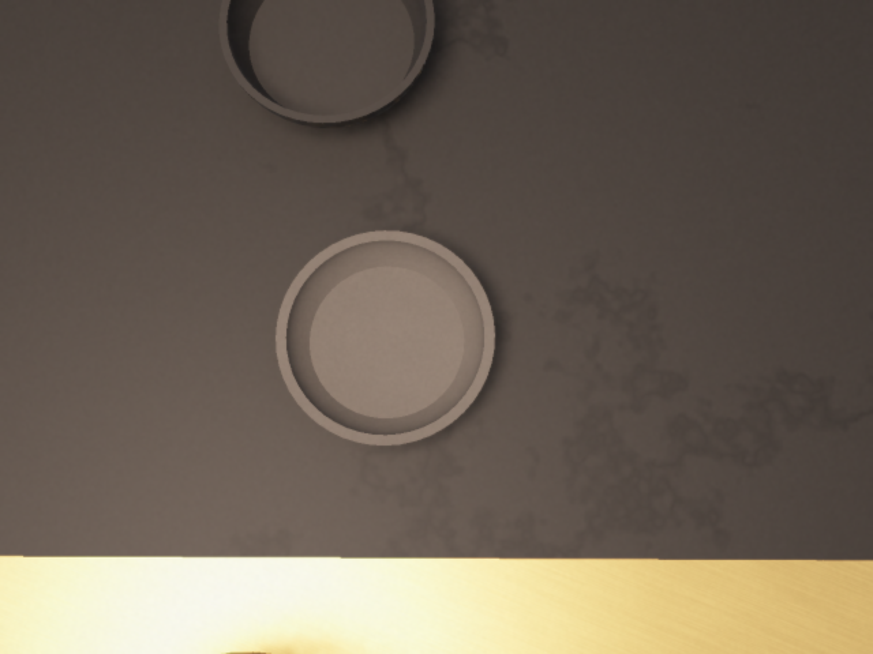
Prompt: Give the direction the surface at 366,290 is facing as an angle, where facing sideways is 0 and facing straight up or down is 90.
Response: 90 deg

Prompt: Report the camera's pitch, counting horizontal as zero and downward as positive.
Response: 78 deg

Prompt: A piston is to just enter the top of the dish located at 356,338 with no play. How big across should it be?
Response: 2 inches

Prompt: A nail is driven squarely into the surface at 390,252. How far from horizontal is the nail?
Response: 37 deg

